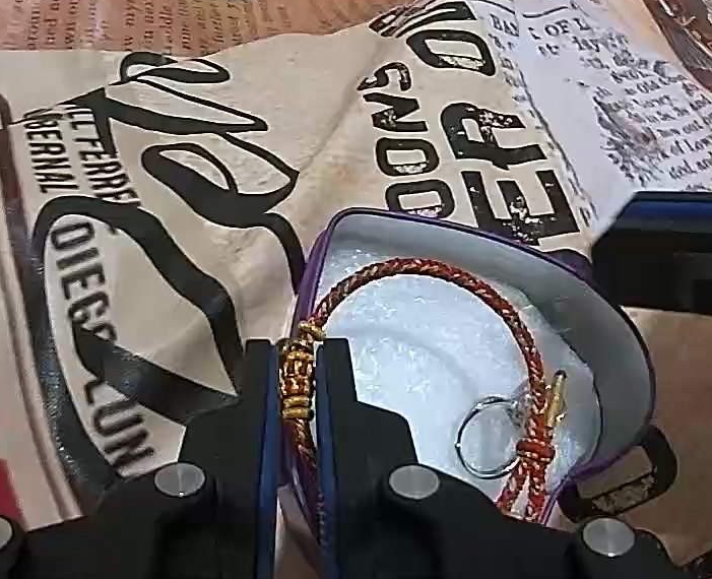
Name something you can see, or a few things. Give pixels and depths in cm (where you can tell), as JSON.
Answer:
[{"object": "red-and-gold braided bracelet", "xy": [463, 305]}, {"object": "newspaper-print spread", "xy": [118, 117], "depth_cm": 22.0}, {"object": "purple heart-shaped tin", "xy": [626, 362], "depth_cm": 15.9}, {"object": "silver ring", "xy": [489, 435]}]

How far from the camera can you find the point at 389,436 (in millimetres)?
96

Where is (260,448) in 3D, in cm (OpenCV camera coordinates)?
(-1.4, 2.4, 9.0)

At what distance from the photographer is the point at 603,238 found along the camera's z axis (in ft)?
0.402

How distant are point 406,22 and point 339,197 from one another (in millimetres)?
125

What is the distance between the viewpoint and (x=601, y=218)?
22.0 cm

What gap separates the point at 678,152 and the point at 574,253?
8.4 centimetres

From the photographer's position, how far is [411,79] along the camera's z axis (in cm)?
23.1

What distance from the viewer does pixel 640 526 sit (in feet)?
0.532

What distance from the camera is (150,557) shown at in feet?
0.218

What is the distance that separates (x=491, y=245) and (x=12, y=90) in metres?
0.256

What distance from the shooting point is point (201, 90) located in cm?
25.2

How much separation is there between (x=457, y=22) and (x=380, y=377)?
0.594 ft

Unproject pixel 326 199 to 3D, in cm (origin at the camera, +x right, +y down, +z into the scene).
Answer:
(-0.9, -2.8, 19.2)

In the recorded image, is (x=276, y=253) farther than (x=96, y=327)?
Yes

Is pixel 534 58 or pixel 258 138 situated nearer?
pixel 258 138

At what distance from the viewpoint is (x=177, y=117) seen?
231mm

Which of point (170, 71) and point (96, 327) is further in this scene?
point (170, 71)
